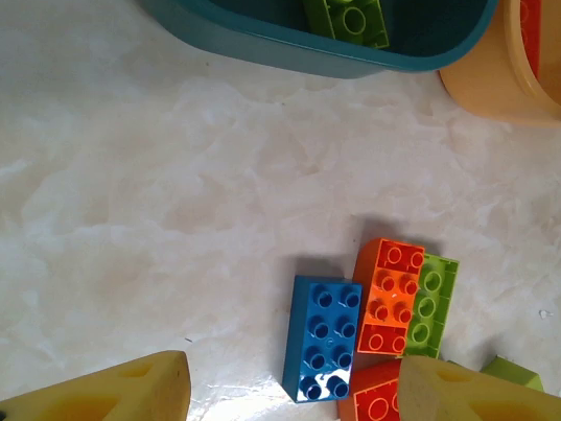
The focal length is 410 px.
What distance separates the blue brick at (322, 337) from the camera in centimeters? ~20.6 centimetres.
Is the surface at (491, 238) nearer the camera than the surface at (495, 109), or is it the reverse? The surface at (495, 109).
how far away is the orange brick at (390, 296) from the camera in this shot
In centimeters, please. ~22.5 centimetres.
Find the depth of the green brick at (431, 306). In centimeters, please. ~24.6 centimetres.
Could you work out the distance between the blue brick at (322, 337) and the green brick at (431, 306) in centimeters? ~8.2 centimetres.
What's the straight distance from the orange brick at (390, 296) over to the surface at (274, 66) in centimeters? ~13.6 centimetres.
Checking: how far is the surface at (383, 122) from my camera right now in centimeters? ~24.0 centimetres.
